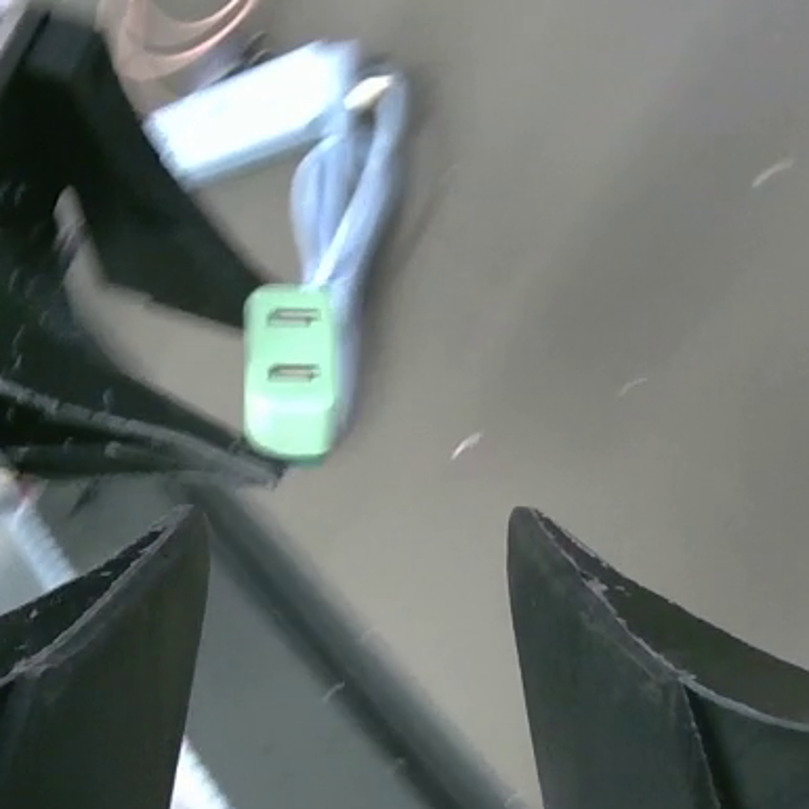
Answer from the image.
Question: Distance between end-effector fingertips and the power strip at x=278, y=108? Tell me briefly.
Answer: The power strip at x=278, y=108 is located 372 mm from the end effector's fingertips.

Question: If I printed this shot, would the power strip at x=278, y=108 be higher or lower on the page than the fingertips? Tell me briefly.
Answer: In the shot, the power strip at x=278, y=108 appears higher than the fingertips.

